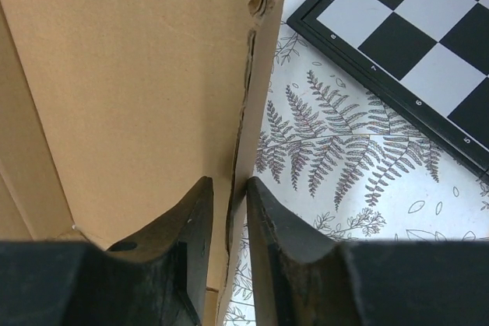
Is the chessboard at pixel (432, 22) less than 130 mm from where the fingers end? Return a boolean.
false

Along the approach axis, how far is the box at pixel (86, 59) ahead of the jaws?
roughly 45 mm

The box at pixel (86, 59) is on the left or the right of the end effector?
left

